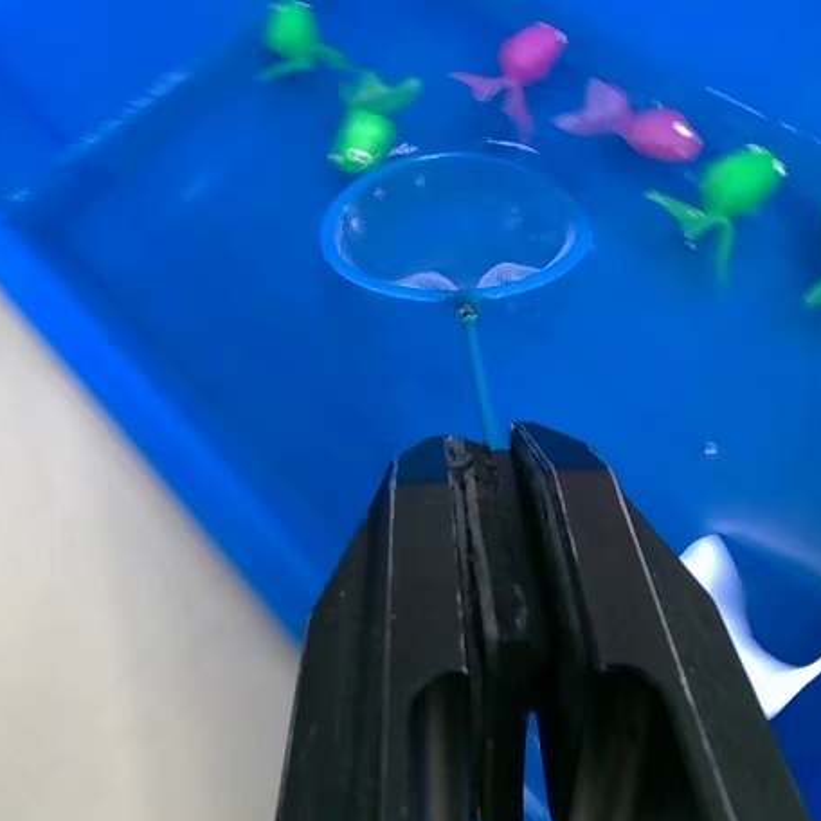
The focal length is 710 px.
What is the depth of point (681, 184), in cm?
20.9
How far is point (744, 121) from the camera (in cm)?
21.2
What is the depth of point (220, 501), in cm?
12.3
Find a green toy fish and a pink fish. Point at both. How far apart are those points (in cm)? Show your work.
Green toy fish: pixel (368, 134), depth ≈ 22.2 cm
Pink fish: pixel (659, 134), depth ≈ 20.9 cm
Offset across the image ≈ 8.9 cm
Depth offset = 22.2 - 20.9 = 1.3 cm
Distance = √(offset across the image² + depth offset²) = √(8.9² + 1.3²) = 9.0 cm
